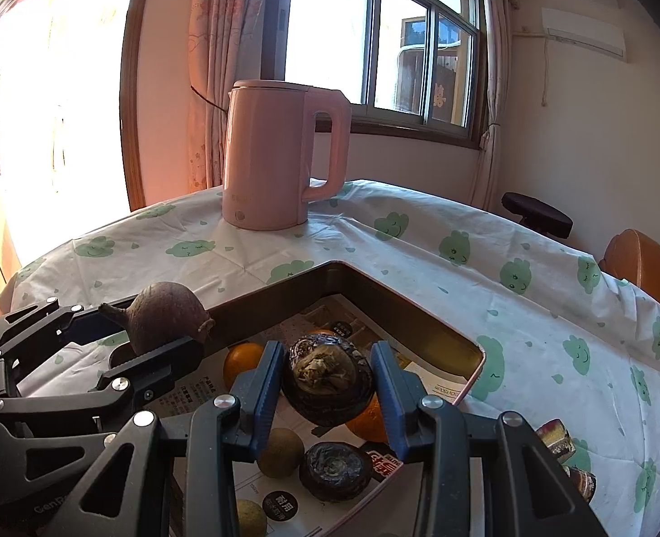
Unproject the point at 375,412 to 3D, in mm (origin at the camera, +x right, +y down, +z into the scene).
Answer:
(24, 75, 130)

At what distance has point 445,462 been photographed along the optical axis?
5.0 centimetres

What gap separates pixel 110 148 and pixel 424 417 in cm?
114.0

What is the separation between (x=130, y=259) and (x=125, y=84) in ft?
2.730

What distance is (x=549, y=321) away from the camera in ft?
0.816

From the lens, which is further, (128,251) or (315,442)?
(128,251)

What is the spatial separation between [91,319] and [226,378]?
0.093m

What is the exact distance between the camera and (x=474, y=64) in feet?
4.993

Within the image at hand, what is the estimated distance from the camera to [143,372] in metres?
0.089

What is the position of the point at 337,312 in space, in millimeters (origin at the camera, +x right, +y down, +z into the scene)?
(7, 39, 242)

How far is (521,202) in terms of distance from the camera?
1.566m

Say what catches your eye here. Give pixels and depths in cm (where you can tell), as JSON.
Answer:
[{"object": "big window", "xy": [381, 42]}, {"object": "dark wrinkly fruit", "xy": [328, 379], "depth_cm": 9.8}]

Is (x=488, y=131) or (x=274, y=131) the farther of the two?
(x=488, y=131)

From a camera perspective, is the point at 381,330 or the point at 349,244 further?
the point at 349,244

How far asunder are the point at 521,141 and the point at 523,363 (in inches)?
95.53

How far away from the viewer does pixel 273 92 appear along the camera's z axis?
0.297 m

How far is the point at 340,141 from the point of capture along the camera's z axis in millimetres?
345

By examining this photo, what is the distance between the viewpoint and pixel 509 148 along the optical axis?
1.856 m
